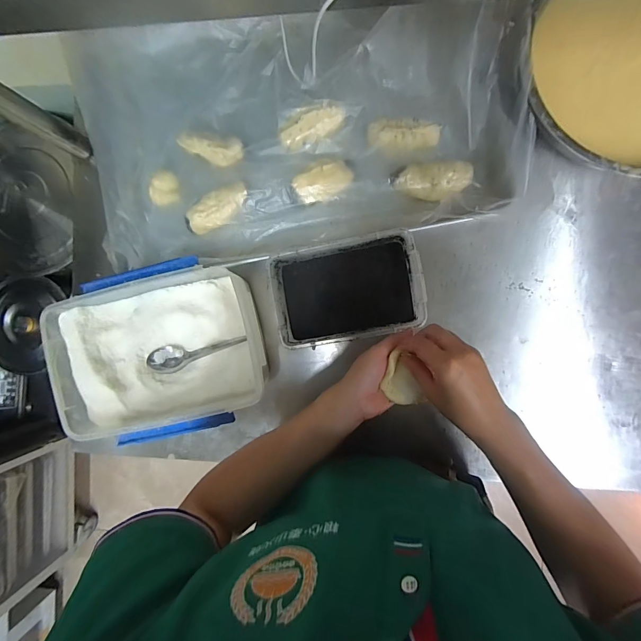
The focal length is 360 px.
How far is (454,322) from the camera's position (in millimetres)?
544

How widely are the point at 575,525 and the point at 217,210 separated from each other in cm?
57.8

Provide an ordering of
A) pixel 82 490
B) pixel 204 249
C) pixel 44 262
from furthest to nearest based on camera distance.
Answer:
pixel 82 490 → pixel 44 262 → pixel 204 249

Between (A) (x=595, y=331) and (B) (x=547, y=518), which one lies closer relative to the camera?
(B) (x=547, y=518)

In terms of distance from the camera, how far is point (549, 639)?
0.211 m

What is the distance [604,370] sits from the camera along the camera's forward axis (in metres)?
0.518

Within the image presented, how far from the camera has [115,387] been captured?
1.805 feet

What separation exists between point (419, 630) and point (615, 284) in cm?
54.1

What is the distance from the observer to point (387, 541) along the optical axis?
10.08 inches

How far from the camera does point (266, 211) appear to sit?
539 mm

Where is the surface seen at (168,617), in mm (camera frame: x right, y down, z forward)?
(-93, 182, 218)

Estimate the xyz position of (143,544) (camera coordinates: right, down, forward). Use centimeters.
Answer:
(-14.6, 18.4, 29.2)

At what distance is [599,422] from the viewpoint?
52.0 centimetres

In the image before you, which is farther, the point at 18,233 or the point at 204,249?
the point at 18,233

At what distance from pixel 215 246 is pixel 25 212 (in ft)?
3.013

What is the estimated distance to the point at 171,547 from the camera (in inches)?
11.27

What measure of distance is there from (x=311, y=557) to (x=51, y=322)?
511mm

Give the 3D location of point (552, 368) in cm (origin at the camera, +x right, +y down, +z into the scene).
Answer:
(34.3, 7.2, 52.7)

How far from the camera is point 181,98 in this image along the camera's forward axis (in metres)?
0.582

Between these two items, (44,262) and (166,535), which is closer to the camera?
(166,535)

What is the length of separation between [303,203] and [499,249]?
0.990 ft

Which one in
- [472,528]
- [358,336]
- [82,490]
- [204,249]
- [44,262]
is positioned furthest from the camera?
[82,490]

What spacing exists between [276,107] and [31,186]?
97.8 centimetres
